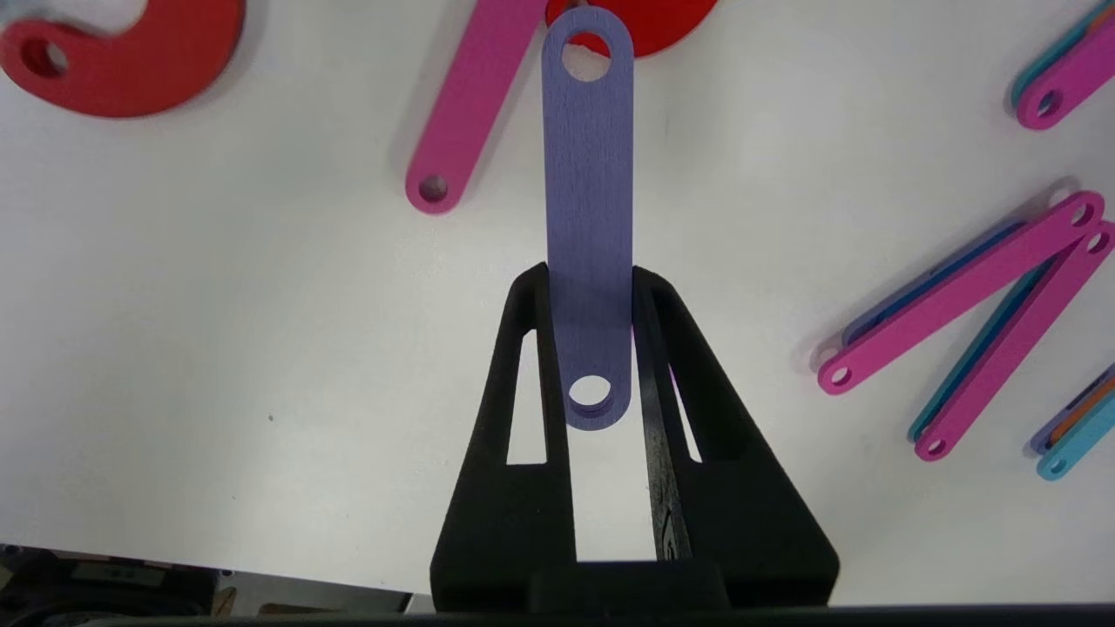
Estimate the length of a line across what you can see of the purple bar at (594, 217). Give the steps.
Real size ~ 1.8 cm
Opposite edges: (546, 217), (632, 217)
Apparent size = 632 - 546 = 86 px
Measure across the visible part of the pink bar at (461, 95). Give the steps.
Real size ~ 1.8 cm
Opposite edges: (441, 86), (499, 112)
Apparent size = sqrt((499 - 441)**2 + (112 - 86)**2) = 64 px
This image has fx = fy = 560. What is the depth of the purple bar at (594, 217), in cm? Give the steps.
Depth = focal length * real size / apparent size = 560 * 1.8 / 86 = 11.7 cm
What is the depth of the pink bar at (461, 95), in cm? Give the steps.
Depth = focal length * real size / apparent size = 560 * 1.8 / 64 = 15.8 cm
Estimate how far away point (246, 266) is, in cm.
18.2
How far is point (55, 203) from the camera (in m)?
0.162
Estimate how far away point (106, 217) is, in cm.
16.7
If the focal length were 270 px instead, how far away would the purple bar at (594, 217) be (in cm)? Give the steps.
Depth = focal length * real size / apparent size = 270 * 1.8 / 86 = 5.7 cm
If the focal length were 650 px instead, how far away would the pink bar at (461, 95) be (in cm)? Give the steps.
Depth = focal length * real size / apparent size = 650 * 1.8 / 64 = 18.3 cm
